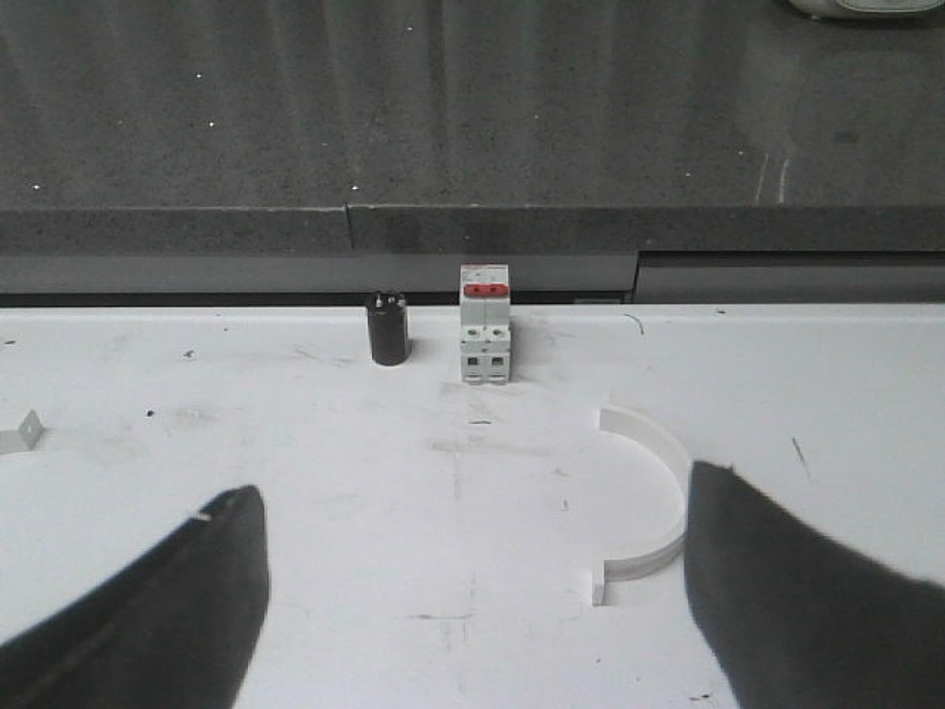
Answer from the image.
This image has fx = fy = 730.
Q: How wide do my fingers need to spread to hold the breaker at (483, 284)? (in m) A rough figure will do. Answer in JSON.
A: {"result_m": 0.03}
Q: In the real world, how long is the breaker at (483, 284)? (in m) A rough figure will do. Answer in JSON.
A: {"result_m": 0.08}
Q: depth of the breaker at (483, 284)
(in m) A rough figure will do. Answer in JSON.
A: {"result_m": 0.51}
